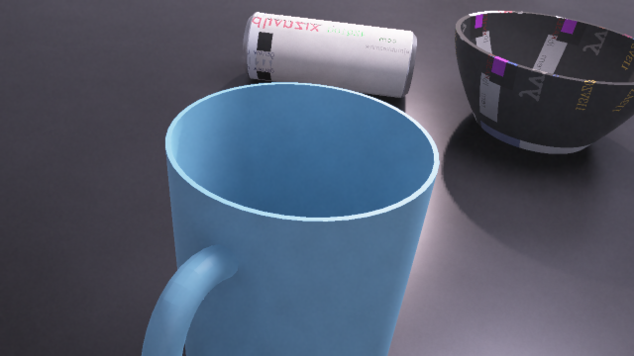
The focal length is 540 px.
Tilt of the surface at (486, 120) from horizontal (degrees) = 58
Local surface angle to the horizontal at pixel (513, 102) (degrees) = 67
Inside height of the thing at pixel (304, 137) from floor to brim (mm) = 97
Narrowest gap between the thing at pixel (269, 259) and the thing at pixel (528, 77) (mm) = 174
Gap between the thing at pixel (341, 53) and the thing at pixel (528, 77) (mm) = 29
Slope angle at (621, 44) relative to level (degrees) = 79
